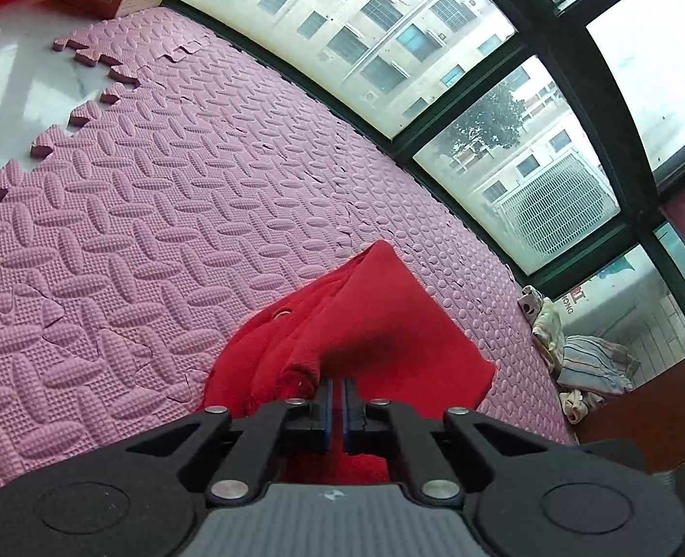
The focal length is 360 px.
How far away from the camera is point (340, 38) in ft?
1.92

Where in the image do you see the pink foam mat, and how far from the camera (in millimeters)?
[149,189], 242 millimeters

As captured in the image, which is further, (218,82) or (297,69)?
(297,69)

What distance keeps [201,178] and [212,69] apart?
255mm

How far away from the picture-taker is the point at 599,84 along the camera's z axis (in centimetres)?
54.4

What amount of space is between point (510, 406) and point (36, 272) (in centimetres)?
54.8

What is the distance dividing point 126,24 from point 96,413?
51.8cm

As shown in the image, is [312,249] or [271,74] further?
[271,74]

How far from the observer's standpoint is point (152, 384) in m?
0.17

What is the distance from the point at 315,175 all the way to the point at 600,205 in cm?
86.2

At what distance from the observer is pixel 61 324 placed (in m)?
0.15

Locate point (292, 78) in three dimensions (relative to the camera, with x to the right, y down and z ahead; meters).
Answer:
(-0.092, -0.375, 0.599)

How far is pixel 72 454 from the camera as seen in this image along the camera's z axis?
11.5 centimetres

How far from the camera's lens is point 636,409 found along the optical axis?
538 mm

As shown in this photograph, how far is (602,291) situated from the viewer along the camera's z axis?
1.05 meters

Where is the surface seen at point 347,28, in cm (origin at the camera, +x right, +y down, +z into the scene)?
(1.2, -47.8, 57.0)

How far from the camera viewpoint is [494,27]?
1.777ft

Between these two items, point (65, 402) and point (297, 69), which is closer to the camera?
point (65, 402)
